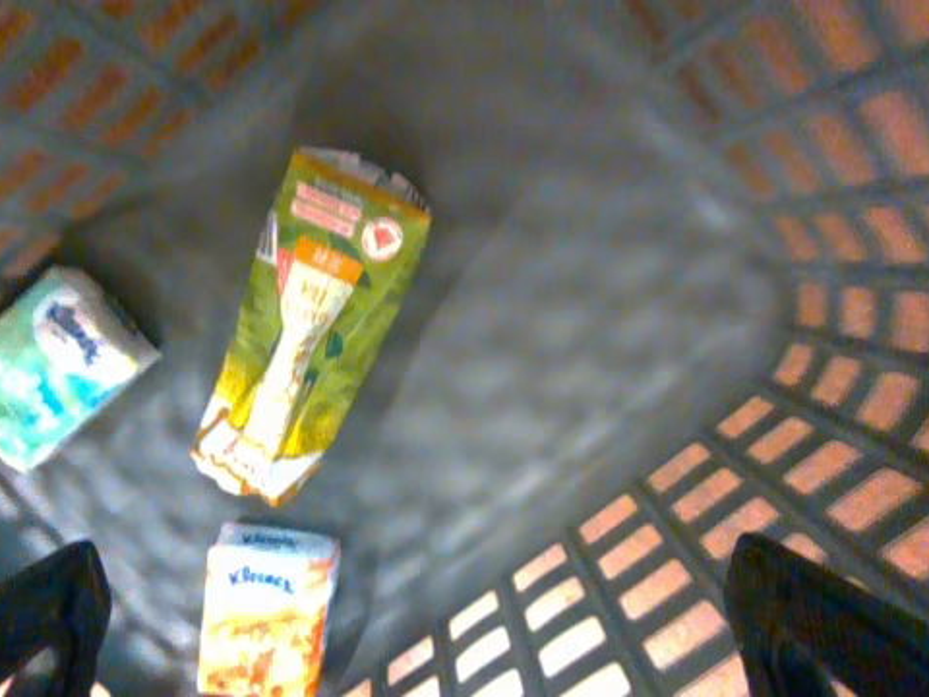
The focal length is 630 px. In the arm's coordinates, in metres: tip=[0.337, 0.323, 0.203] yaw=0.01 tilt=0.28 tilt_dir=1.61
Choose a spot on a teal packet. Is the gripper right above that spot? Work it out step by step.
Teal packet: at (60, 351)
Where the gripper would land: (422, 353)
Offset right in the picture ~ -0.142 m
Offset up in the picture ~ 0.004 m
Picture right, in the arm's axes = (cos(yaw), sin(yaw)) = (cos(0.01), sin(0.01)) = (1.000, 0.010)
Picture up, in the arm's axes = (-sin(yaw), cos(yaw)) = (-0.010, 1.000)
Move = offset right * picture right + offset up * picture up = -0.142 * (1.000, 0.010) + 0.004 * (-0.010, 1.000) = (-0.142, 0.003) m
Goal = tip + move = (0.337, 0.323) + (-0.142, 0.003) = (0.195, 0.326) m
Distance to move = sqrt((-0.142)**2 + 0.003**2) = 0.142 m
Lined up (within 0.02 m)? 0.142 >= 0.02, so no
